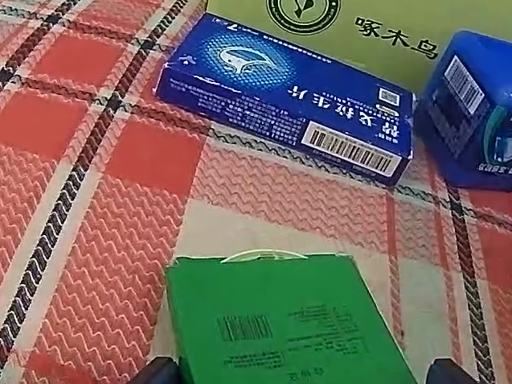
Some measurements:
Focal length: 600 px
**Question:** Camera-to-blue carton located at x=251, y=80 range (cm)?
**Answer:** The distance between the lens and the blue carton located at x=251, y=80 is 24.3 centimetres.

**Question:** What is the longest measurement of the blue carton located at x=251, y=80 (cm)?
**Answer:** At its longest, the blue carton located at x=251, y=80 measures roughly 10.8 centimetres.

